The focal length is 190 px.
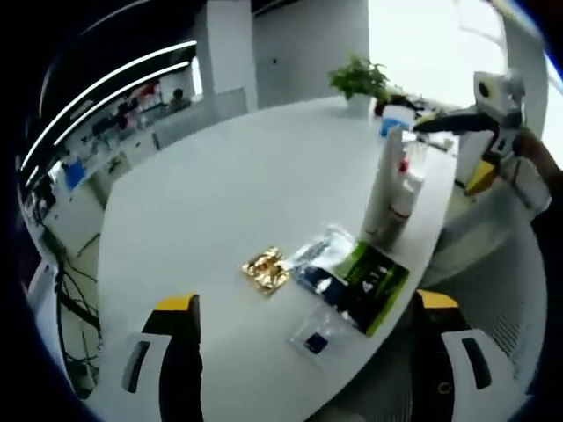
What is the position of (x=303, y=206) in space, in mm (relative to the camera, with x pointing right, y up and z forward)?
(10, 20, 360)

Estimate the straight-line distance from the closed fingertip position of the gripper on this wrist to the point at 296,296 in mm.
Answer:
120

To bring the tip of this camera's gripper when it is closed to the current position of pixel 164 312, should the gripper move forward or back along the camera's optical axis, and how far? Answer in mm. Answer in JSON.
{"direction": "back", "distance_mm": 58}

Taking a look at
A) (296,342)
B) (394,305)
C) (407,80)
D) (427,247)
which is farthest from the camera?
(407,80)

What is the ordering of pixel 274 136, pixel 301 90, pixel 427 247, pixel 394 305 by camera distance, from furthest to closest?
pixel 301 90, pixel 274 136, pixel 427 247, pixel 394 305

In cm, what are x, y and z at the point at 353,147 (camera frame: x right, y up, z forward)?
(17.6, 22.4, 55.8)

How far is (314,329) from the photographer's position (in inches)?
7.74

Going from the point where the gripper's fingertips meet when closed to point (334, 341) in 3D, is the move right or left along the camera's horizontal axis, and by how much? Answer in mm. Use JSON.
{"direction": "right", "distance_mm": 45}

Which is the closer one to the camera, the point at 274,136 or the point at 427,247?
the point at 427,247

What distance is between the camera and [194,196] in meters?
0.410

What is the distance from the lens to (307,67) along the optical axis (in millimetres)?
2070

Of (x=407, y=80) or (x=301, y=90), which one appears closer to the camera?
(x=407, y=80)

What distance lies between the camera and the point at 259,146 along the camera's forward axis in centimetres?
59.8

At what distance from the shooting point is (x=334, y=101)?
124.7 cm

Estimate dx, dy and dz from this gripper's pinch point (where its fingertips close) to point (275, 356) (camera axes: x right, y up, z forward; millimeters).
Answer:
(-24, -113, 48)

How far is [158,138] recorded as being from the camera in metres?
0.837

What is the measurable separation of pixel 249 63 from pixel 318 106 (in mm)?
1878

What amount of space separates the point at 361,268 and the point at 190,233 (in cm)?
31.2

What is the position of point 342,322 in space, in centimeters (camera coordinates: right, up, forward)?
(5.4, -13.0, 20.0)

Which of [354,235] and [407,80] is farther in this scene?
[407,80]

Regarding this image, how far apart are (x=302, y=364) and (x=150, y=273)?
29.6cm

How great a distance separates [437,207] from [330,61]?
2548mm

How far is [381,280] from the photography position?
0.765 feet

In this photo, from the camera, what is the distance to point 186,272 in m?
0.259

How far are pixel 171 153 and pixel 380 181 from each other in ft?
2.937

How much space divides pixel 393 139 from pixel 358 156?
1.217 feet

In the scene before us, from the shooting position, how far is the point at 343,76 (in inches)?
31.09
